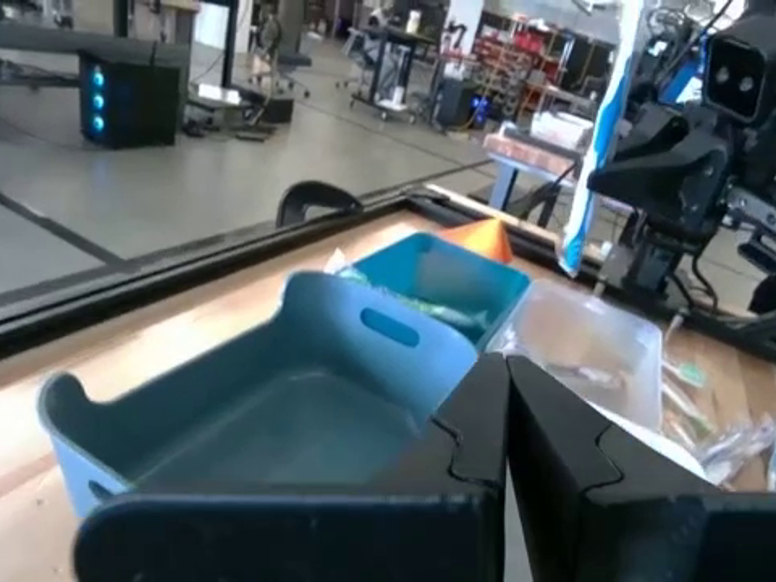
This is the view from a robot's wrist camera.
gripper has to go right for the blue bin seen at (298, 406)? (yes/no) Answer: no
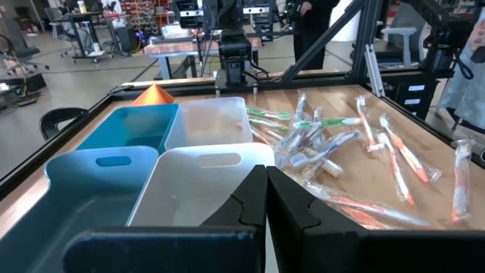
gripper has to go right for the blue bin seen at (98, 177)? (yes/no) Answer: no
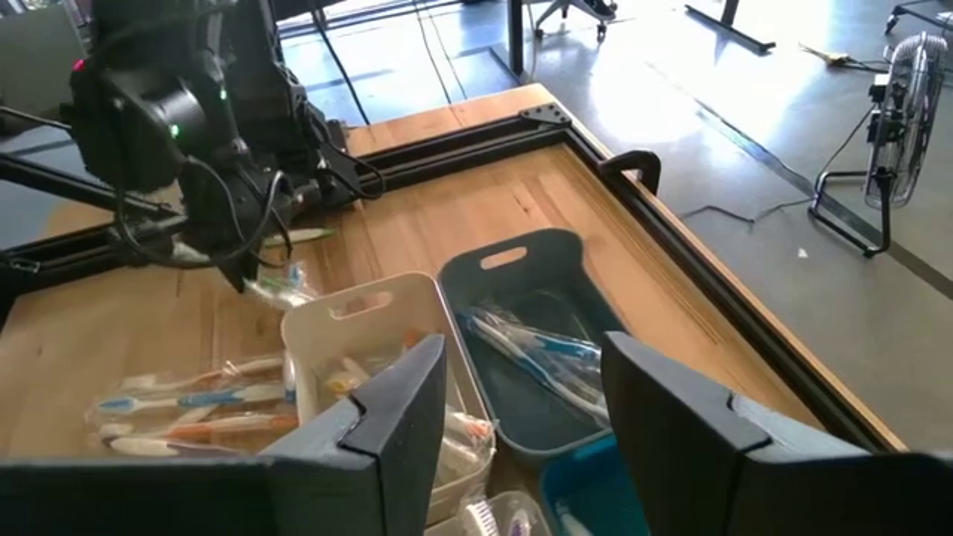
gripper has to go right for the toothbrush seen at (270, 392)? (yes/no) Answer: no
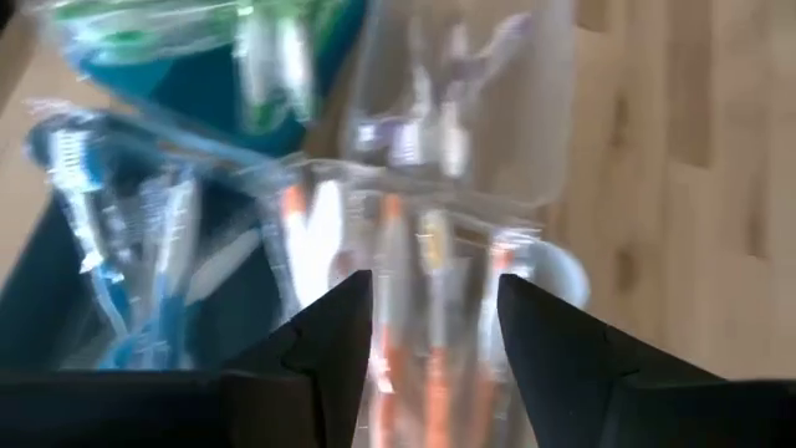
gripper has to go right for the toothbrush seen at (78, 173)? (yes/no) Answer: no
